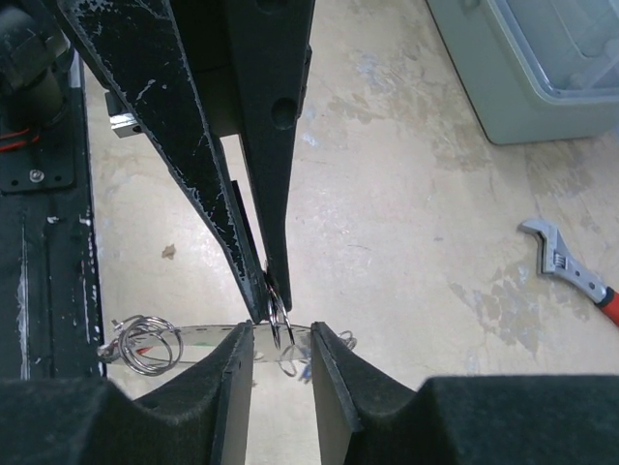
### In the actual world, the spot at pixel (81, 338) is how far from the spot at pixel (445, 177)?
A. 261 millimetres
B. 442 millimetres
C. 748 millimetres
B

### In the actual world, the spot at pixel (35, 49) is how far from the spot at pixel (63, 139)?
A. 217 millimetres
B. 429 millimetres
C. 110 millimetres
C

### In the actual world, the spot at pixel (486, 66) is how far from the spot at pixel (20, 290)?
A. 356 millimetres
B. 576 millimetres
B

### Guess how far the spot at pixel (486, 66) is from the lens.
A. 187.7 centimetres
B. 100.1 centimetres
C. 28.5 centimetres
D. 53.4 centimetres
D

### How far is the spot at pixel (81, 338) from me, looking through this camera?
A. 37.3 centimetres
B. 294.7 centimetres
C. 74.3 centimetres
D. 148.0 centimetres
A

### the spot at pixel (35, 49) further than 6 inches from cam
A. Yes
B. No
A

